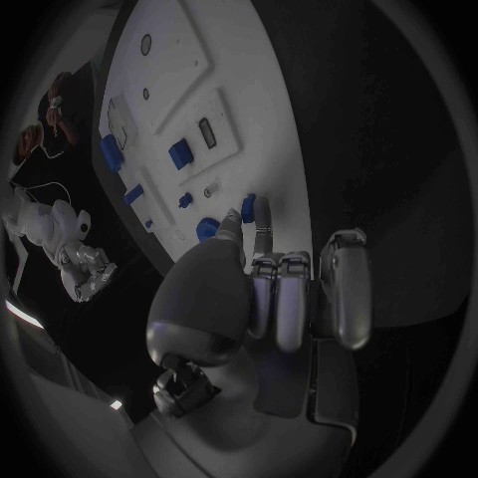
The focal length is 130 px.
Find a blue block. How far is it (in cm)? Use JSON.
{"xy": [181, 154], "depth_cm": 12.2}
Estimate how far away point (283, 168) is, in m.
0.114
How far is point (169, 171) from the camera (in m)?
0.162
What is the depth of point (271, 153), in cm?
11.0
